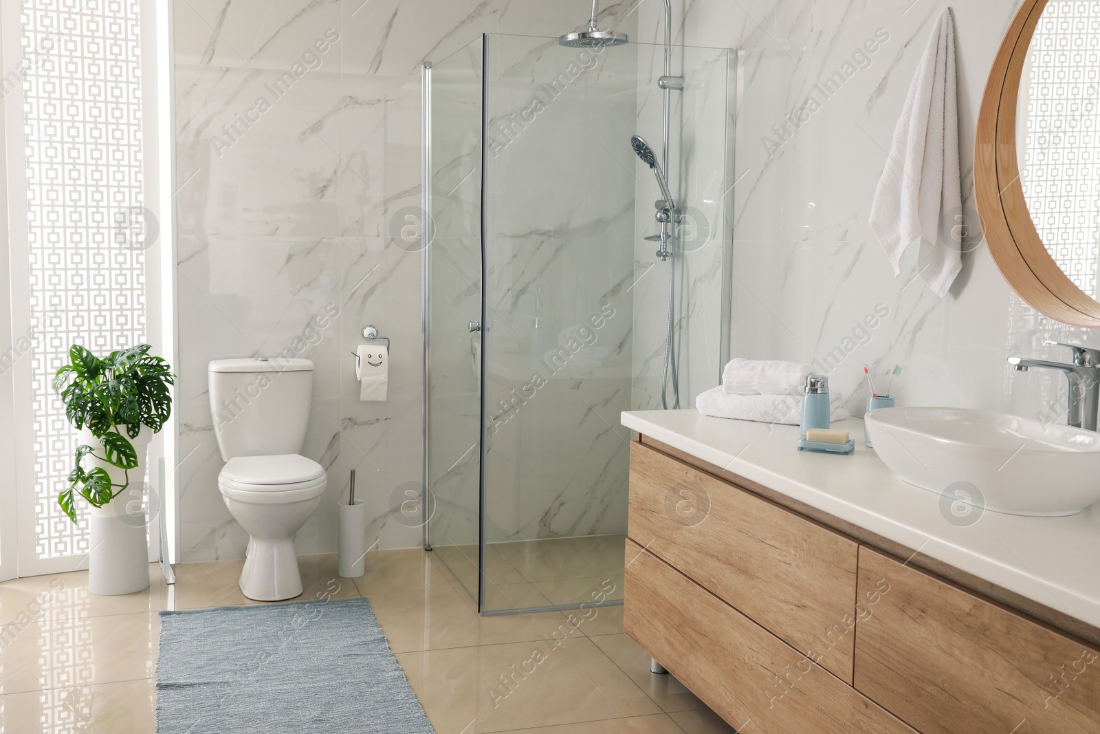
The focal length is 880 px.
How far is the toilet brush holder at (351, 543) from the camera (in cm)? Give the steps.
Edge pixels: (355, 500), (355, 576)
Physical span ≈ 29.3 cm
Span in the image = 576 - 500 = 76 px
Distance from the camera = focal length × physical span / span in the image = 880 × 29.3 / 76 = 339.3 cm
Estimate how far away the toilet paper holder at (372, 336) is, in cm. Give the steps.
Edge pixels: (352, 353), (389, 353)
Physical span ≈ 14.4 cm
Span in the image = 389 - 352 = 37 px
Distance from the camera = focal length × physical span / span in the image = 880 × 14.4 / 37 = 342.5 cm
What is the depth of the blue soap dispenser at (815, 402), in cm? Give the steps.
Edge pixels: (806, 377), (806, 436)
Physical span ≈ 13.9 cm
Span in the image = 436 - 377 = 59 px
Distance from the camera = focal length × physical span / span in the image = 880 × 13.9 / 59 = 207.3 cm
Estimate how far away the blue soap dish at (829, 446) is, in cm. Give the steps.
Edge pixels: (797, 445), (854, 447)
Physical span ≈ 12.5 cm
Span in the image = √((854 - 797)² + (447 - 445)²) = 57 px
Distance from the camera = focal length × physical span / span in the image = 880 × 12.5 / 57 = 193.0 cm
